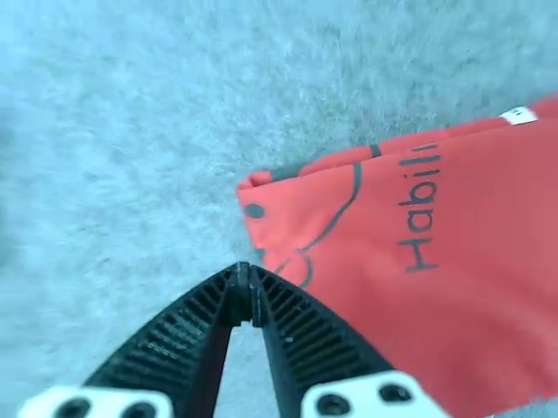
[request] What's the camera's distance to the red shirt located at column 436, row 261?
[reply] 0.199 m
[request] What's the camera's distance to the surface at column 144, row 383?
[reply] 0.080 m
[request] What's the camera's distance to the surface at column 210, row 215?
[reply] 0.204 m
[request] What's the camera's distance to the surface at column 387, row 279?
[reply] 0.198 m
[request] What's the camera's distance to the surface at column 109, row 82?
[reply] 0.191 m
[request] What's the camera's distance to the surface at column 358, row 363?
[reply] 0.085 m
